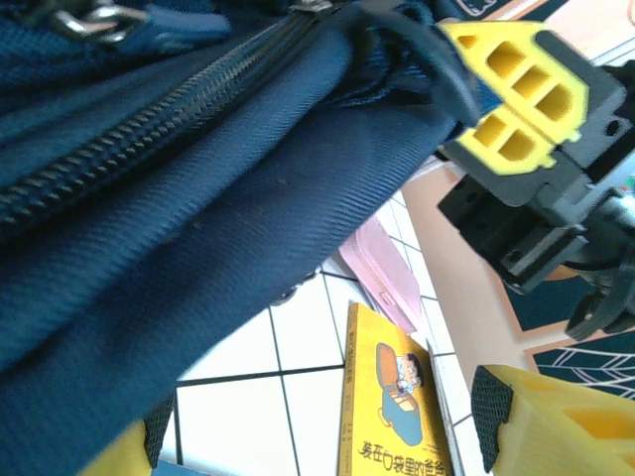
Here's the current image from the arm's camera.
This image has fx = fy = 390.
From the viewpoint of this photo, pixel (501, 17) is 23.0 inches away.
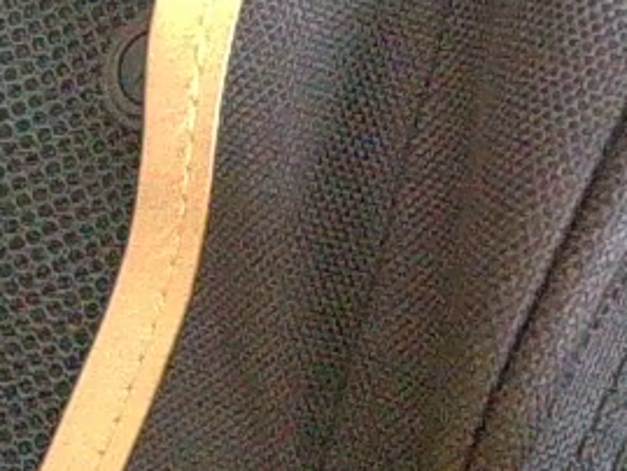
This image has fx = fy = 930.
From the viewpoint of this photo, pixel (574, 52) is 3.1 inches away.
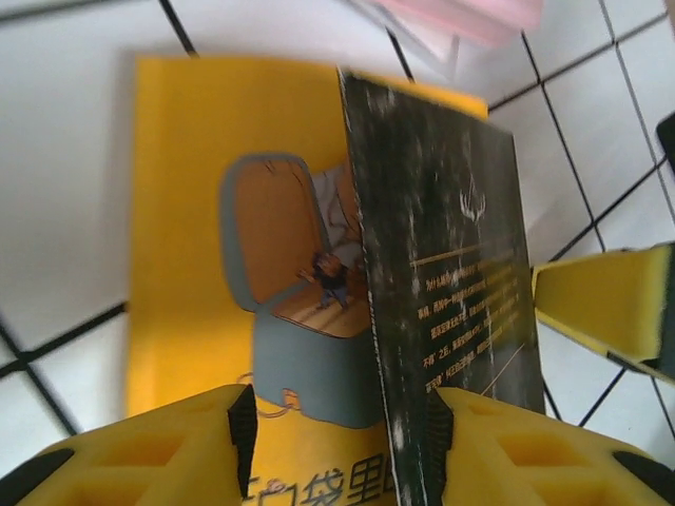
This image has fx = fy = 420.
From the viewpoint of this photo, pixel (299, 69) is 6.3 inches away.
